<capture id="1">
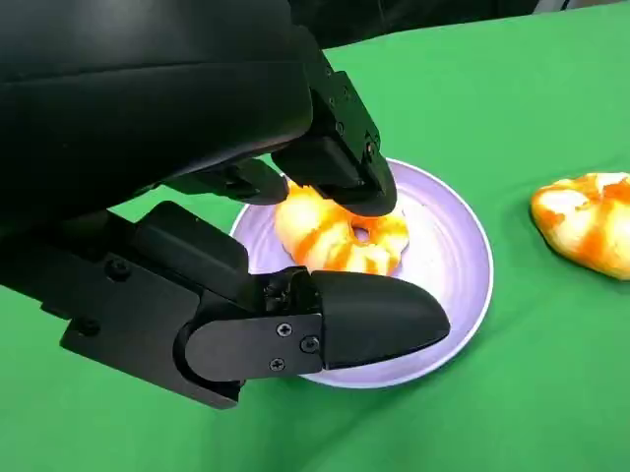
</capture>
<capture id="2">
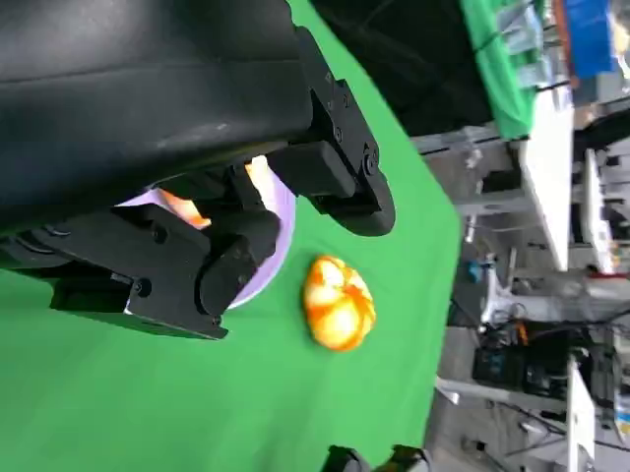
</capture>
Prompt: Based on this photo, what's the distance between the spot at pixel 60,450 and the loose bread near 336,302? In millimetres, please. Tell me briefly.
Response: My estimate is 256 mm.

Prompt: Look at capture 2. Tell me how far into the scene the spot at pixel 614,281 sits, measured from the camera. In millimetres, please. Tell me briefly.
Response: Depth: 2404 mm.

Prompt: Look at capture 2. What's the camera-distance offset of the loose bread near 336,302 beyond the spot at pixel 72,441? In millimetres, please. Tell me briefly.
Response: by 155 mm

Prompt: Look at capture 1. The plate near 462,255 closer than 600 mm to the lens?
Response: Yes

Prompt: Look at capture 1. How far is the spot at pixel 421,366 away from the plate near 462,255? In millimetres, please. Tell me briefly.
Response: Around 100 mm, point to point.

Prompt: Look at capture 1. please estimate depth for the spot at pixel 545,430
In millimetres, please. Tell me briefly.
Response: About 244 mm.

